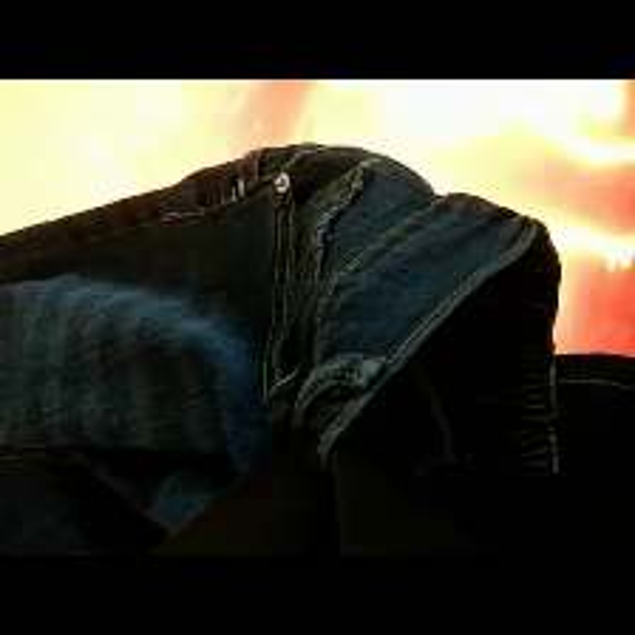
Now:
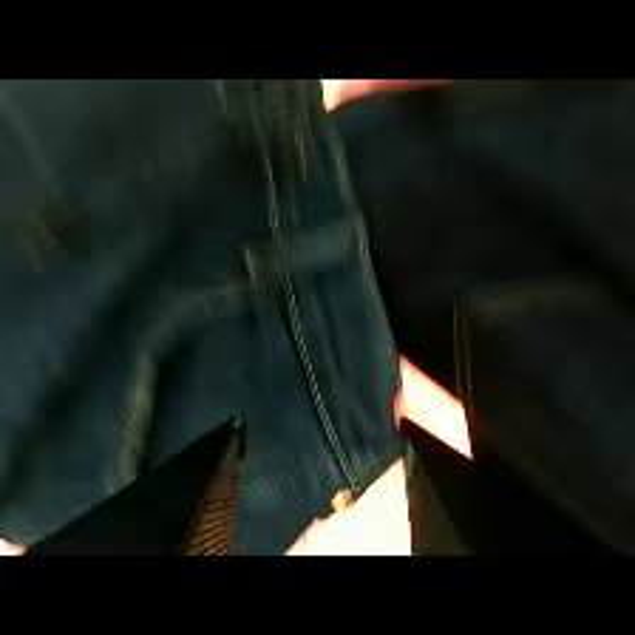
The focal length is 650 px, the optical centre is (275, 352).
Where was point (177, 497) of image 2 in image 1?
on the gripper
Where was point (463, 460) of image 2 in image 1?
on the gripper
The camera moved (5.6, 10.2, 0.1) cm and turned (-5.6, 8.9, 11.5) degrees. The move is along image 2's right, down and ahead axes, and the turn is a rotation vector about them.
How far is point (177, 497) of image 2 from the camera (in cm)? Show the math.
Match in image 1: it moves with the camera, so can't triangulate
Estimated depth ≈ 12.4 cm
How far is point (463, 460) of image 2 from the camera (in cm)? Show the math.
Match in image 1: it moves with the camera, so can't triangulate
Estimated depth ≈ 14.4 cm
